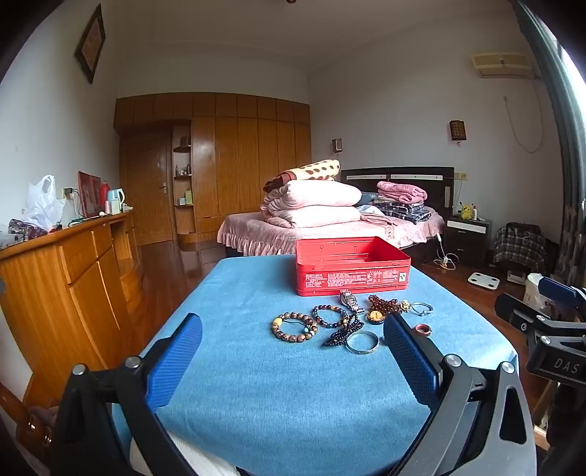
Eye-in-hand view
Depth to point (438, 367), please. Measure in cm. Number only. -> 5.9
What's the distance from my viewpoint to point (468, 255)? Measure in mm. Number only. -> 1749
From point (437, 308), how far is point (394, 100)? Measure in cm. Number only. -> 320.7
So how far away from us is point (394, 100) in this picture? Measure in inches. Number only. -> 94.4
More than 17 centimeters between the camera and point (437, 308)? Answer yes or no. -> yes
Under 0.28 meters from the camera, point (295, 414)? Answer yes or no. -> yes
